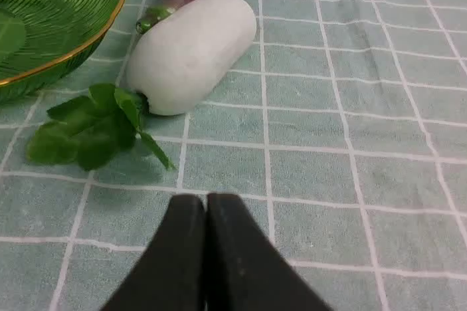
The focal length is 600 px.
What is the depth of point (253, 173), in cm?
33.3
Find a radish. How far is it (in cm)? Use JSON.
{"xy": [189, 49], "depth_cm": 35.2}
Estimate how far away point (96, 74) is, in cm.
40.6
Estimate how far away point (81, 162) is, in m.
0.331
